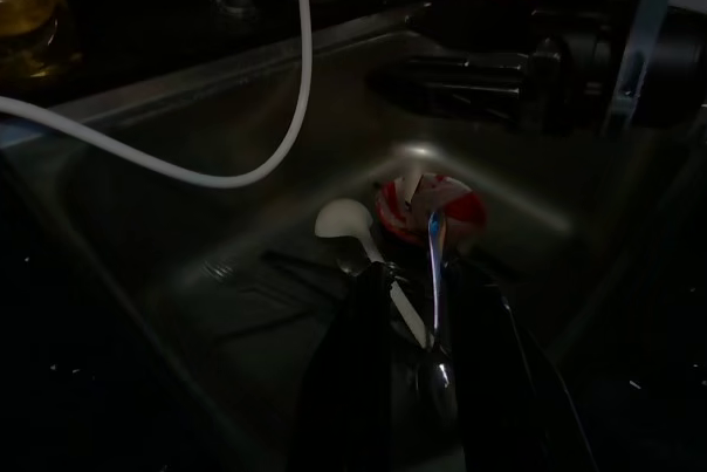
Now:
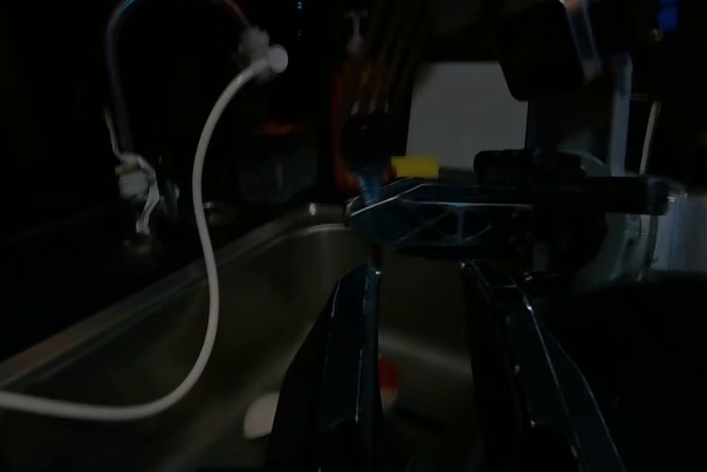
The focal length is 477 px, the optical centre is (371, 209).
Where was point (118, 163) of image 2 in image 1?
out of view
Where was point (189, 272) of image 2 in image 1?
[281, 49]
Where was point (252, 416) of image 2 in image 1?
[325, 216]
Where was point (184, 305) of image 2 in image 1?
[272, 84]
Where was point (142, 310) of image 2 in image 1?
[228, 79]
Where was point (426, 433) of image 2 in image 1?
[499, 277]
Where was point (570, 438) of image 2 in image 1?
on the gripper
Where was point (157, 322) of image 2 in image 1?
[242, 96]
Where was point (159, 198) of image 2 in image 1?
out of view
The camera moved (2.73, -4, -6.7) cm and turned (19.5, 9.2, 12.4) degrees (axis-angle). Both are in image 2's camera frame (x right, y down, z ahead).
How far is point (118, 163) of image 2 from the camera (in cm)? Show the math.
Match in image 1: out of view, so can't triangulate
Estimated depth ≈ 55.0 cm
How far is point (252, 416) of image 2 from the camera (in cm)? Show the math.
Match in image 1: (325, 216)
Lens distortion: small
With the camera's turn undone = (325, 216) rotated by (-19.5, -9.2, -12.4) degrees = (261, 408)
Disparity in x = 261 − 252 = 9 px, too small to triangulate
Estimated depth ≈ 55.5 cm
